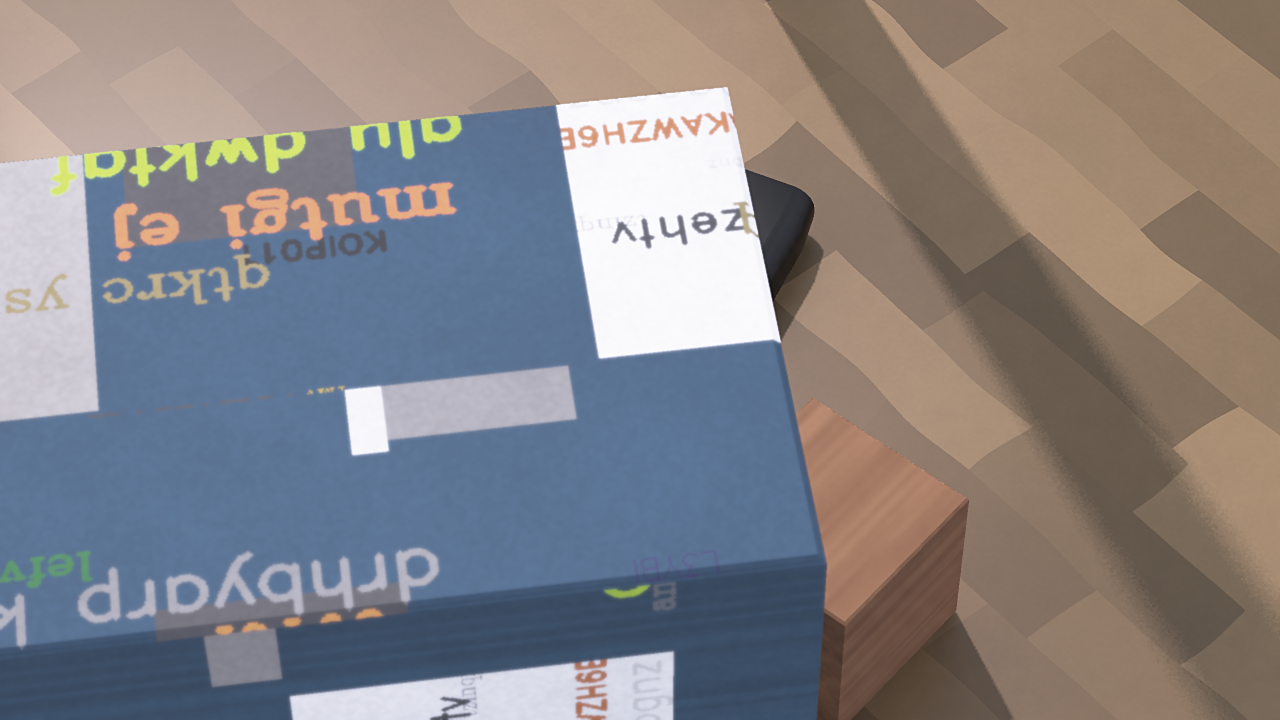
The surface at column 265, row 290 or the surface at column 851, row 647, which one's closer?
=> The surface at column 265, row 290
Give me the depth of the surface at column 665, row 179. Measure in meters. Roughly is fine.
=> Approx. 0.39 m
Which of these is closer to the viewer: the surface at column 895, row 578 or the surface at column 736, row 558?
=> The surface at column 736, row 558
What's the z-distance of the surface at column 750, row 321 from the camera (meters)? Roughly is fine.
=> Approx. 0.38 m
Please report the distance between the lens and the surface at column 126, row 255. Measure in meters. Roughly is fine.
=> Approx. 0.38 m
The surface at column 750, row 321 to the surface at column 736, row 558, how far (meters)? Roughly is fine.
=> Approx. 0.03 m
